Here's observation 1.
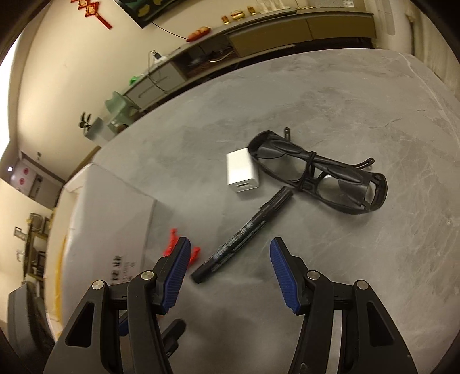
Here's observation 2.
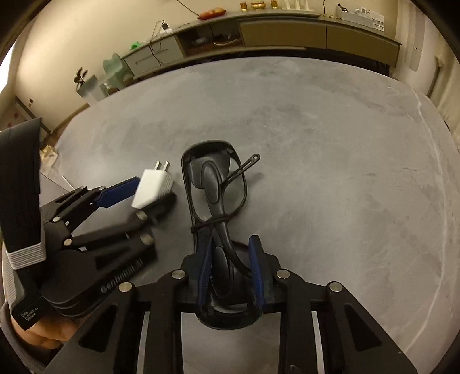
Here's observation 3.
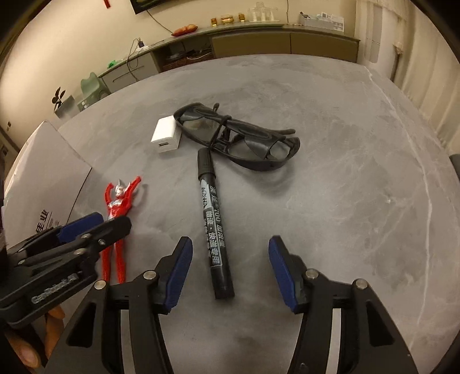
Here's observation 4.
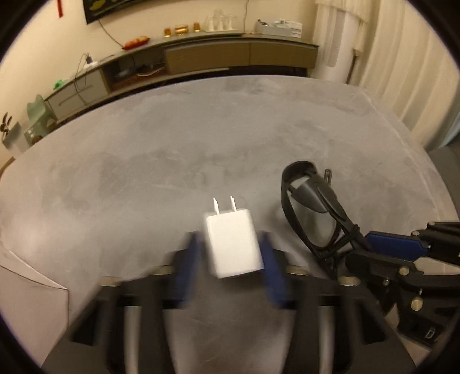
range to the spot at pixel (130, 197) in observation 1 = 22.5 centimetres
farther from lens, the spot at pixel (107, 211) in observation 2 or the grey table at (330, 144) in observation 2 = the spot at pixel (107, 211) in observation 2
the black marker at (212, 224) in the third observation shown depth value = 13.3 centimetres
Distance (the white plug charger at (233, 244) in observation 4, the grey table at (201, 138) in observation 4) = 13.0 centimetres
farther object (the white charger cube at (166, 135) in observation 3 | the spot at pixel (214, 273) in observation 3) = the white charger cube at (166, 135) in observation 3
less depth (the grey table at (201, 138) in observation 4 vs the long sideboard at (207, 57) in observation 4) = the grey table
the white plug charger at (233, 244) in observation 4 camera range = 10.6 centimetres
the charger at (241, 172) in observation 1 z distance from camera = 18.5 centimetres
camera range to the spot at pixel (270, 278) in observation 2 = 7.6 centimetres
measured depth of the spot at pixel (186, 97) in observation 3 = 26.1 centimetres
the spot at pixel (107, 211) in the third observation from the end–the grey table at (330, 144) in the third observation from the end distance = 27.8 centimetres
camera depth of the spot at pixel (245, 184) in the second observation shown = 15.8 centimetres
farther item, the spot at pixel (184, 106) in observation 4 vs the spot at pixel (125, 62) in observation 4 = the spot at pixel (125, 62) in observation 4
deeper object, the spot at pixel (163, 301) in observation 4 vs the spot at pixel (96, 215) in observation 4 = the spot at pixel (96, 215) in observation 4
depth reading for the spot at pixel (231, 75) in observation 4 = 117.3 centimetres
